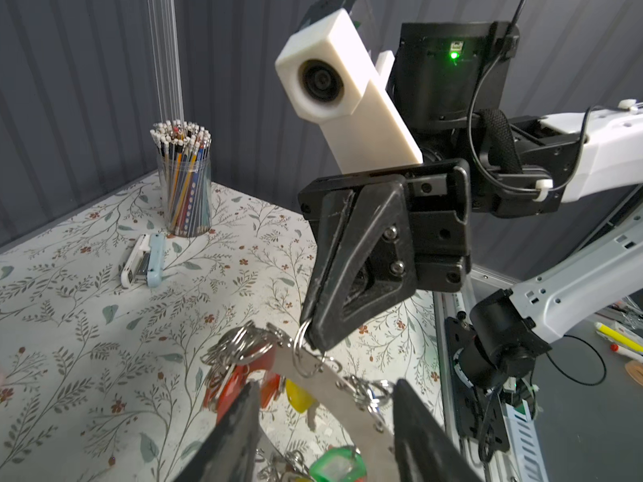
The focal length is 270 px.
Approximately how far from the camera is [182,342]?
0.383 meters

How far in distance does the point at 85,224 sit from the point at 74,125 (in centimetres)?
16.7

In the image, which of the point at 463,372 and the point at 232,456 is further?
the point at 463,372

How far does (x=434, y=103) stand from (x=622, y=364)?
71.7 cm

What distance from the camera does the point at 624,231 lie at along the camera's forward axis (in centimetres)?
30.4

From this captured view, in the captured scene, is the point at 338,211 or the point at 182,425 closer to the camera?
the point at 338,211

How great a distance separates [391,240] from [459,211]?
0.039m

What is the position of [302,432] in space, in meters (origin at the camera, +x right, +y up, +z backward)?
(-0.023, -0.221, -0.334)

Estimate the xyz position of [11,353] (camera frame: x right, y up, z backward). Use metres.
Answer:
(-0.371, -0.125, -0.328)

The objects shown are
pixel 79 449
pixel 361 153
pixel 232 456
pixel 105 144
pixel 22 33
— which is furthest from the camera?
pixel 105 144

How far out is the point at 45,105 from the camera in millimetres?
442

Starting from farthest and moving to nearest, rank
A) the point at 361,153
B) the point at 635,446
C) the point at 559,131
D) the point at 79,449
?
1. the point at 635,446
2. the point at 79,449
3. the point at 559,131
4. the point at 361,153

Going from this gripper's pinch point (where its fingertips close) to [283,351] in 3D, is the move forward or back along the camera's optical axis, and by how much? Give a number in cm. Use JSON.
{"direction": "forward", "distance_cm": 2.3}

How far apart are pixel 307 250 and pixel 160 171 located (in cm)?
30.1

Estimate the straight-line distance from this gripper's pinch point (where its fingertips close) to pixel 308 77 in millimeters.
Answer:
122

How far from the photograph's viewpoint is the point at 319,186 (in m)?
0.178

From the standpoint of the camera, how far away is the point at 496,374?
38.7cm

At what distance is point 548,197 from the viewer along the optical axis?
21.6cm

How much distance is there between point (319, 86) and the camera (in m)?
0.122

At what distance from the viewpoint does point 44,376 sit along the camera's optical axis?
12.52 inches

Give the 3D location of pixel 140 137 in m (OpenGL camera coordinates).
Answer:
(-0.419, 0.225, -0.633)

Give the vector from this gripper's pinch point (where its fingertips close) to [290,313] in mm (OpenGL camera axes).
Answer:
(-52, -62, -363)

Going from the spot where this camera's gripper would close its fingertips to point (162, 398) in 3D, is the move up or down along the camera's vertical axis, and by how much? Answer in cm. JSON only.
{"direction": "down", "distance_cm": 12.6}

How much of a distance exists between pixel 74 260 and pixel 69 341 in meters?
0.146

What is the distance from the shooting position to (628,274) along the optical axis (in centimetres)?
29.0

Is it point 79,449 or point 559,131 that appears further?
point 79,449

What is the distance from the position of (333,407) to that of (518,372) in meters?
0.370
